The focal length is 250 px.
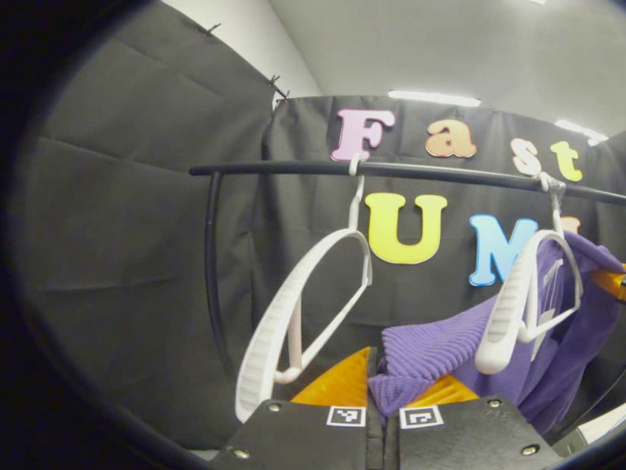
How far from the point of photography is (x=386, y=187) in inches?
38.94

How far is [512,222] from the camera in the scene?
2.637ft

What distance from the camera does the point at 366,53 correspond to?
165.4 centimetres

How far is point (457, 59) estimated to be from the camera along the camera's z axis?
54.20 inches

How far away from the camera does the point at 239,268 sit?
3.262 ft

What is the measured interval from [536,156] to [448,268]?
34.77 inches

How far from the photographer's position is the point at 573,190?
0.615 feet

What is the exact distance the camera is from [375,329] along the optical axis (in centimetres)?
89.0

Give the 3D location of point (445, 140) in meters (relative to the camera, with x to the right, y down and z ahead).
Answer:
(0.618, -0.527, 0.961)

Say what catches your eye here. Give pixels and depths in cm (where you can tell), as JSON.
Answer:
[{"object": "purple sweater", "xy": [438, 345]}, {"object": "dark rail", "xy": [423, 171], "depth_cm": 26.6}, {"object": "empty white hanger", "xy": [294, 311]}]

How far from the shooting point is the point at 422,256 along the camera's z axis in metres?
0.907

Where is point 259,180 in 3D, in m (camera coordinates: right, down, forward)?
(-0.262, -0.285, 1.109)

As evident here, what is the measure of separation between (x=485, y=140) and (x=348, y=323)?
3.914 feet

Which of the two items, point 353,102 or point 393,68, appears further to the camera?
point 393,68

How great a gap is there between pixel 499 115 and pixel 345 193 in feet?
3.348

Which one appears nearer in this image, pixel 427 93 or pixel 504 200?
pixel 504 200

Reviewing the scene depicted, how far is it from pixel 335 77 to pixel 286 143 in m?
1.716
